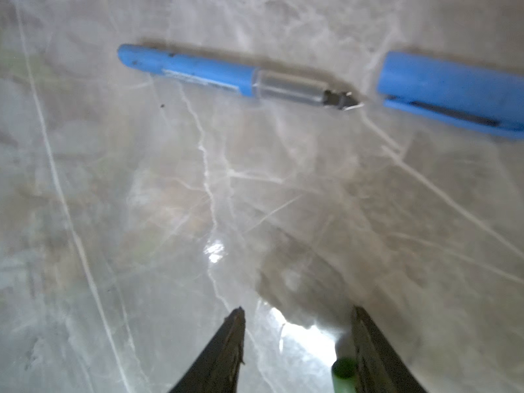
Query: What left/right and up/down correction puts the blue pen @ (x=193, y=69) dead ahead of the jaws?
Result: Left: 0.05 metres, up: 0.09 metres
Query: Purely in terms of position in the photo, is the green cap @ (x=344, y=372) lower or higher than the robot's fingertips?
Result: Lower
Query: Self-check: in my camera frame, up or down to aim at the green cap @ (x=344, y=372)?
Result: Down
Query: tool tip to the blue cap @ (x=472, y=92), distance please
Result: Approximately 0.10 metres
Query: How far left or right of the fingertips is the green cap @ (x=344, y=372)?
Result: Right: 0.02 metres
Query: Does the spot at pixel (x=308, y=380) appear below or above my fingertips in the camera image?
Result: Below
